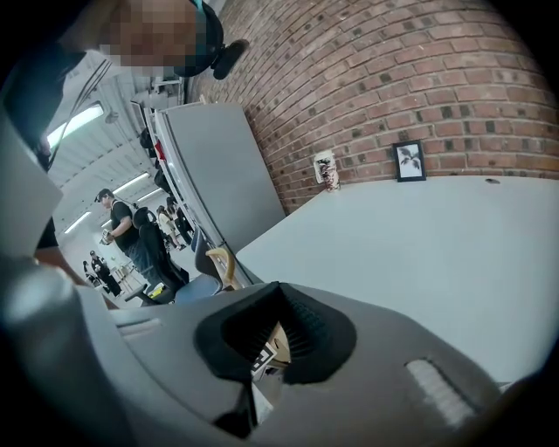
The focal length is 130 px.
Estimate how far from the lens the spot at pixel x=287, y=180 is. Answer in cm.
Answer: 89.3
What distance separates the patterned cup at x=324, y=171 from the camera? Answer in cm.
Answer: 54.7
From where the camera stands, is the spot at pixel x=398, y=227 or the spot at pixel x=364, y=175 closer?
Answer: spot at pixel x=398, y=227
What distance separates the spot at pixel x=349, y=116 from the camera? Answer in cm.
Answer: 43.3
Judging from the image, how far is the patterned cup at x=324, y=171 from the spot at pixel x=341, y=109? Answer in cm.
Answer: 28.8
